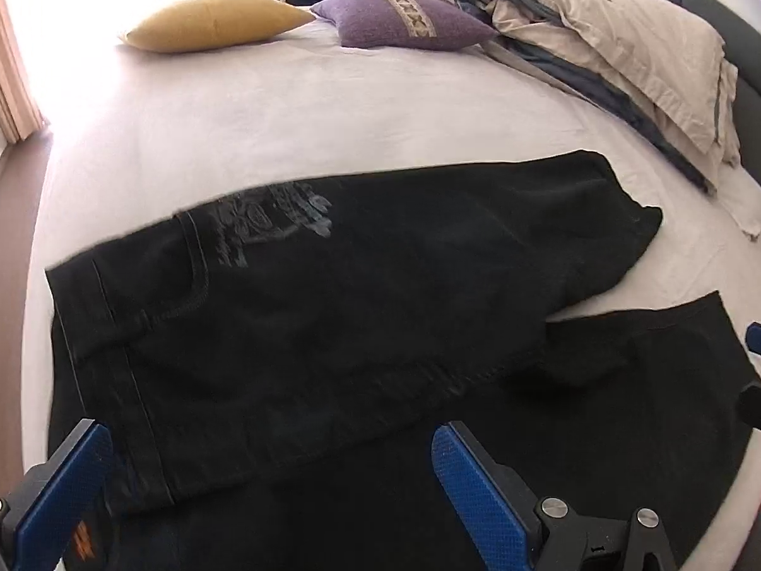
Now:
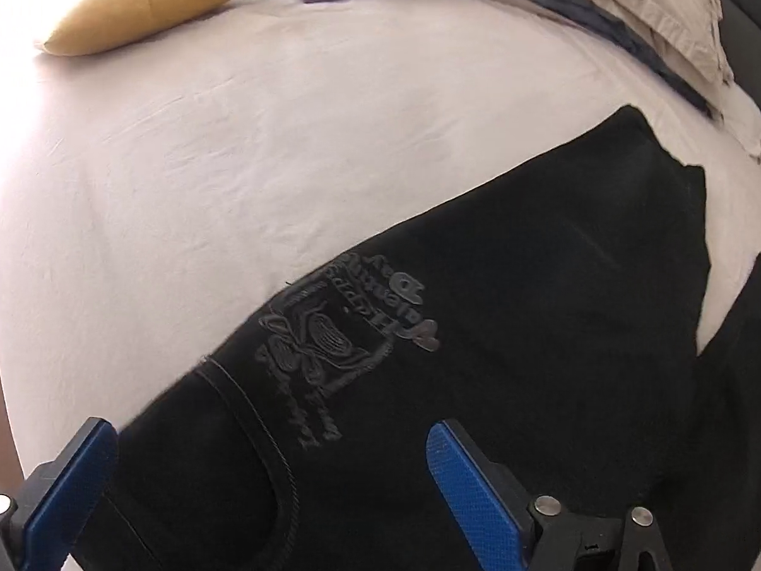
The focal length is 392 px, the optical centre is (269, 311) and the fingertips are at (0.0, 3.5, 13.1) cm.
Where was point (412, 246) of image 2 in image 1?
[335, 186]
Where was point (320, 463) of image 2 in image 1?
[228, 274]
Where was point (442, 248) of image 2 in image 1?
[358, 193]
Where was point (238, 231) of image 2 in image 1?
[226, 168]
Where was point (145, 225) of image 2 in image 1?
[168, 157]
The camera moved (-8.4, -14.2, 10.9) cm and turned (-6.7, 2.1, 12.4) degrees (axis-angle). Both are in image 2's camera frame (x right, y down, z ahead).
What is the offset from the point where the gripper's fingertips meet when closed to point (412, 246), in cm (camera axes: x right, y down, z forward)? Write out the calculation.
In image 1: (335, 186)
Lens distortion: small
Without the rotation = (335, 186) rotated by (6.7, -2.1, -12.4) degrees = (289, 124)
Shift in x = 289 - 412 = -123 px
Pixels from centre = 289 - 269 = 20 px
Depth = (focal length * move right - pixels from centre * move ahead) / shift = (392 * (-8.4) - 20 * 10.9) / (-123) = (-3292.8 - 218) / (-123) = -3510.8 / (-123) = 28.5 cm
Right of the camera: about 11.0 cm
Down from the camera: about -5.0 cm
From the fingertips = (right, down, depth) - fingertips = (11.0, -5.0, 28.5) - (0.0, 3.5, 13.1) = (11.0, -8.5, 15.4) cm
If I closed now, would that point be between the fingertips? no
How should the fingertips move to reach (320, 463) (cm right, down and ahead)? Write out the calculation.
In image 1: (228, 274)
Lens distortion: small
Without the rotation = (228, 274) rotated by (6.7, -2.1, -12.4) degrees = (201, 239)
Shift in y = 239 - 463 = -224 px
Pixels from centre = 239 - 311 = -72 px
Depth = (focal length * move down - pixels from centre * move ahead) / shift = (392 * (-14.2) - (-72) * 10.9) / (-224) = (-5566.4 - (-784.8)) / (-224) = -4781.6 / (-224) = 21.3 cm
Right of the camera: about 2.9 cm
Down from the camera: about 8.8 cm
From the fingertips = (right, down, depth) - fingertips = (2.9, 8.8, 21.3) - (0.0, 3.5, 13.1) = (2.9, 5.3, 8.2) cm
If I closed now, would that point be between the fingertips? no
